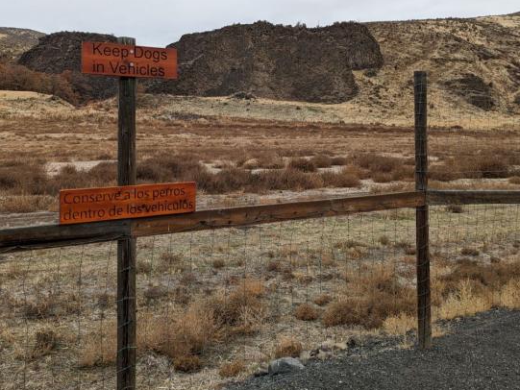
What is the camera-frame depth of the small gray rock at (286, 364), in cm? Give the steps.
Opposite edges: (267, 370), (304, 364)
Actual size parallel to the image plane ≈ 34.1 cm
Size in pixels = √((304 - 267)² + (370 - 364)²) = 37 px
Focal length ≈ 500 px
Depth = focal length · actual size / size in pixels = 500 · 34.1 / 37 = 460.8 cm
